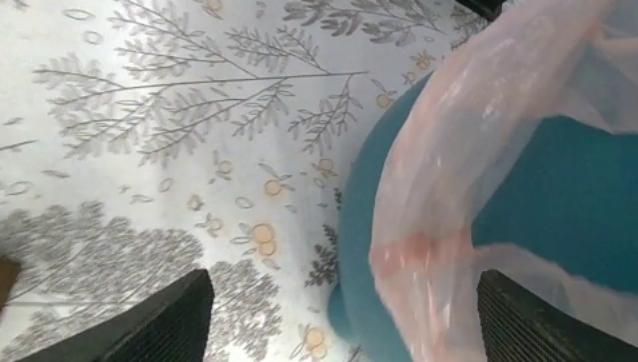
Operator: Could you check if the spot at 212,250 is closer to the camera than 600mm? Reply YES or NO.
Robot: YES
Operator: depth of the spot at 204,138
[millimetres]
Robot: 282
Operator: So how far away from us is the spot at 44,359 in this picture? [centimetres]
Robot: 9.2
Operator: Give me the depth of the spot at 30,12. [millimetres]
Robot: 255
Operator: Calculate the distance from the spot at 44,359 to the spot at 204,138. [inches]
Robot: 7.8
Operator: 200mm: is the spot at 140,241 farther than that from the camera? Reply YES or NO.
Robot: YES
